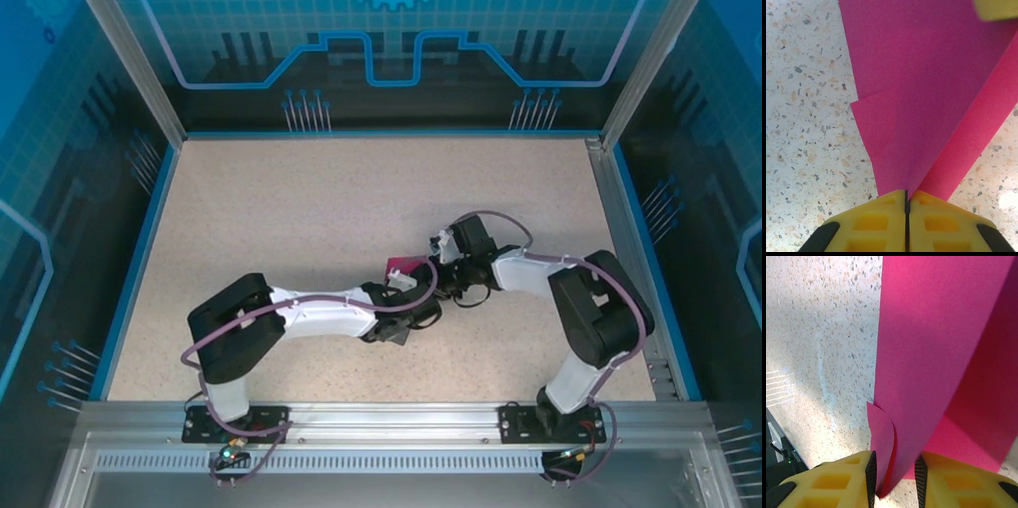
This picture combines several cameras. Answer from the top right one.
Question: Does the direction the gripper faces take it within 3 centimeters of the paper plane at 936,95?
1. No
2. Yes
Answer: 1

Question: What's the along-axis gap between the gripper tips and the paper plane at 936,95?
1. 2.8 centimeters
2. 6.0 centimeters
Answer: 1

